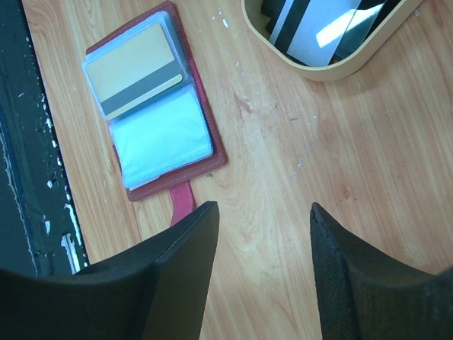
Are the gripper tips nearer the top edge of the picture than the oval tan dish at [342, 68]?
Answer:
No
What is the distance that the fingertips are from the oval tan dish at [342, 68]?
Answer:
Roughly 128 millimeters
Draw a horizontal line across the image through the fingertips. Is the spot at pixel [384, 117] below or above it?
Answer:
Above
